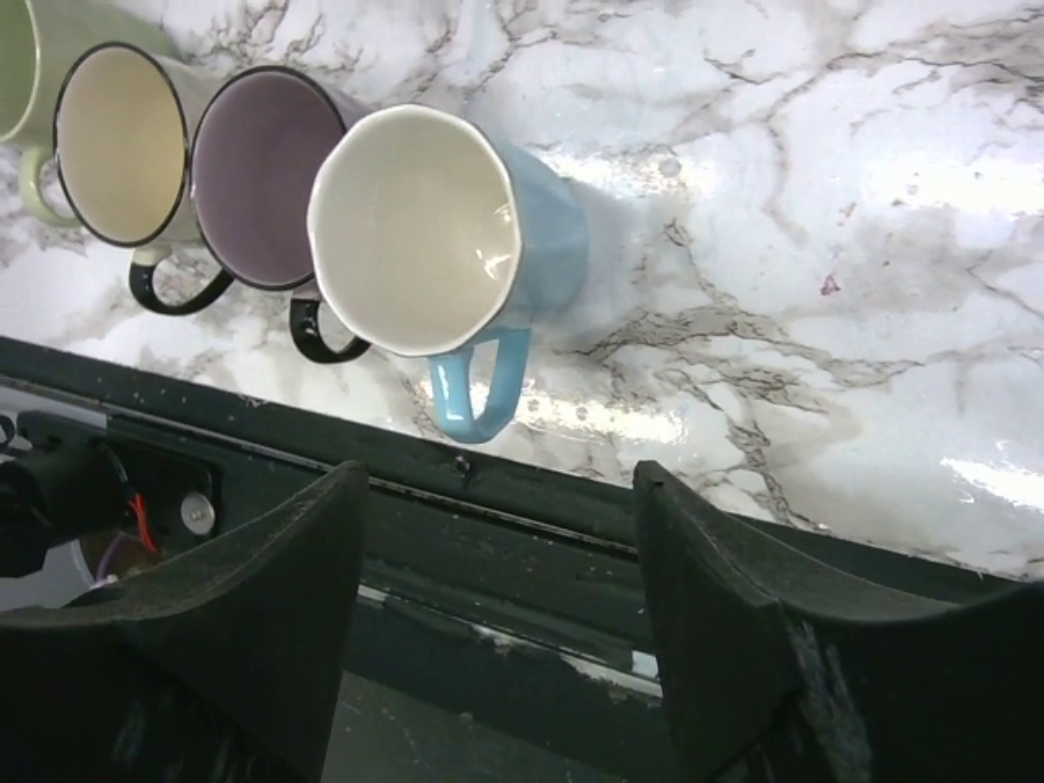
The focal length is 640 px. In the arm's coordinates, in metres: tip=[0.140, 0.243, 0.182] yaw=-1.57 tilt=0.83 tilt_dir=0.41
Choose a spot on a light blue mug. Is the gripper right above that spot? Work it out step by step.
Light blue mug: at (447, 237)
Spot straight below the gripper: (655, 391)
Offset right in the image ≈ -0.063 m
Offset up in the image ≈ 0.067 m
Image right, in the arm's axes = (cos(yaw), sin(yaw)) = (cos(-1.57), sin(-1.57)) = (0.001, -1.000)
Image up, in the arm's axes = (-sin(yaw), cos(yaw)) = (1.000, 0.001)
Move = offset right * image right + offset up * image up = -0.063 * (0.001, -1.000) + 0.067 * (1.000, 0.001) = (0.067, 0.063) m
Goal = tip + move = (0.140, 0.243) + (0.067, 0.063) = (0.207, 0.306) m
Length of the move = sqrt(0.067^2 + 0.063^2) = 0.092 m
Lined up (within 0.02 m)? 0.092 >= 0.02, so no
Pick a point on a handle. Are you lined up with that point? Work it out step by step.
Handle: at (451, 367)
Spot straight below the gripper: (655, 391)
Offset right in the image ≈ -0.051 m
Offset up in the image ≈ 0.019 m
Image right, in the arm's axes = (cos(yaw), sin(yaw)) = (cos(-1.57), sin(-1.57)) = (0.001, -1.000)
Image up, in the arm's axes = (-sin(yaw), cos(yaw)) = (1.000, 0.001)
Move = offset right * image right + offset up * image up = -0.051 * (0.001, -1.000) + 0.019 * (1.000, 0.001) = (0.019, 0.051) m
Goal = tip + move = (0.140, 0.243) + (0.019, 0.051) = (0.159, 0.294) m
Length of the move = sqrt(0.019^2 + 0.051^2) = 0.054 m
Lined up (within 0.02 m)? 0.054 >= 0.02, so no
